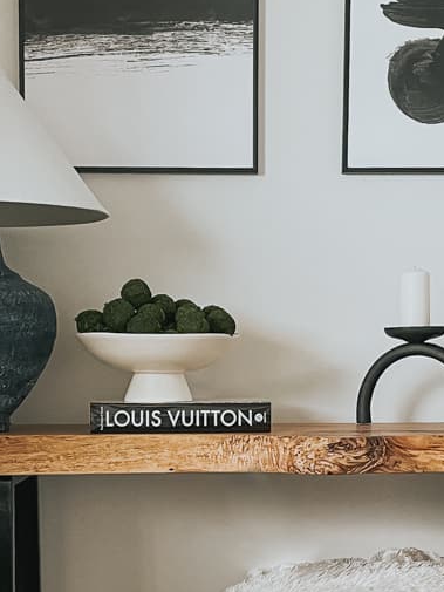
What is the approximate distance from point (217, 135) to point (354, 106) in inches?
10.9

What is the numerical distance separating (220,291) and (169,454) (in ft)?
1.71

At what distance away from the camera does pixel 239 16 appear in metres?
2.33

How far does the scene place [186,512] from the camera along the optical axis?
2.33m

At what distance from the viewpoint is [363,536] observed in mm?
2317

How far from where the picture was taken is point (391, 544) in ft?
7.59

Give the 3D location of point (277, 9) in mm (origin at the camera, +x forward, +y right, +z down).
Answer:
(2337, 111, -567)

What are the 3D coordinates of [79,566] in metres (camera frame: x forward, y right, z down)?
(2.33, -0.29, 0.55)

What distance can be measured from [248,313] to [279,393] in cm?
17

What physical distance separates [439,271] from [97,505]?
84cm

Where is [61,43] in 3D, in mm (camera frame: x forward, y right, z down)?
(2330, -313, -492)

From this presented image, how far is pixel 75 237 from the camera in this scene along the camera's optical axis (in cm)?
235

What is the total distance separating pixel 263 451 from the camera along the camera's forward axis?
1893 millimetres

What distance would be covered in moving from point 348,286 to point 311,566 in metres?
0.57

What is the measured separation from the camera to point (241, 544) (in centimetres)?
232

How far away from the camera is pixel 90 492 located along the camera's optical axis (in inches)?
92.0

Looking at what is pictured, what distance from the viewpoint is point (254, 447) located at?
1.89m

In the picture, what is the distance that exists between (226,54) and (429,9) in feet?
1.35
